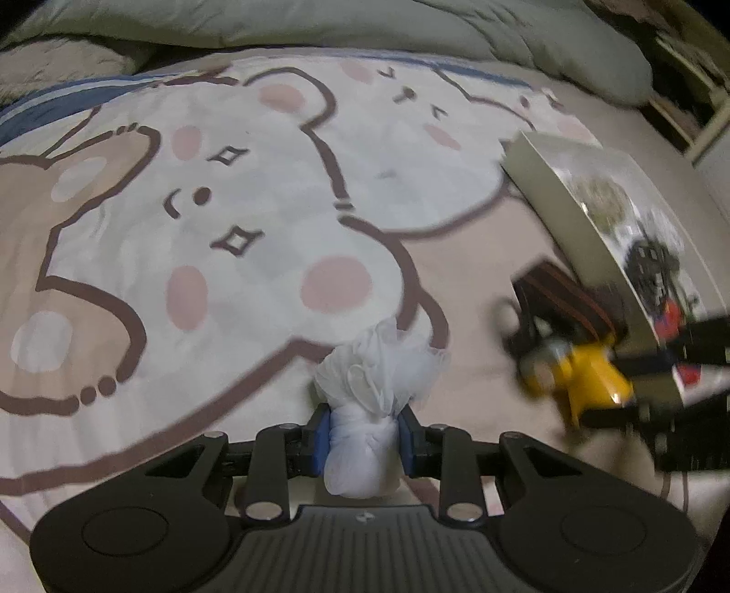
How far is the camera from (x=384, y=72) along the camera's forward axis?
32.0 cm

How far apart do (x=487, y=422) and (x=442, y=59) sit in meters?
0.608

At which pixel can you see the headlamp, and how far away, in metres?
[588, 370], 0.177 metres

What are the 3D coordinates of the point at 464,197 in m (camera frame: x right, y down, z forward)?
(0.089, -0.121, 0.278)

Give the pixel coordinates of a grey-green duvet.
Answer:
(365,23)

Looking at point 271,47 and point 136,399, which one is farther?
point 271,47

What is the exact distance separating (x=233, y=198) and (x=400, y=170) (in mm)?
144

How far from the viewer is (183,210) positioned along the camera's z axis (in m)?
0.217

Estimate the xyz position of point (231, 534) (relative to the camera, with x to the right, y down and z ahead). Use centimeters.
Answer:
(-2.5, 3.8, 5.3)

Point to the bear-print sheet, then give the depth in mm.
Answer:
[227,227], 217 mm

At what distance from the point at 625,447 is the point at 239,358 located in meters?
0.289

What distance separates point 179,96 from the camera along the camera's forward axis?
0.829ft

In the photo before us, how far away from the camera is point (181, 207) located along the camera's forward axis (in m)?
0.218

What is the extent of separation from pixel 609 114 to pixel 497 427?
991 millimetres

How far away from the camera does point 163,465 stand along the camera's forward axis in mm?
74

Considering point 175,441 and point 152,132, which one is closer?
point 175,441

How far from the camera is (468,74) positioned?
15.95 inches

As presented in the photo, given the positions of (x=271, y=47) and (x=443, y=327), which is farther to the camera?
(x=271, y=47)

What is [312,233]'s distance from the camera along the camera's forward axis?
0.225 m

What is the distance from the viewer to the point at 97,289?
17.8 centimetres
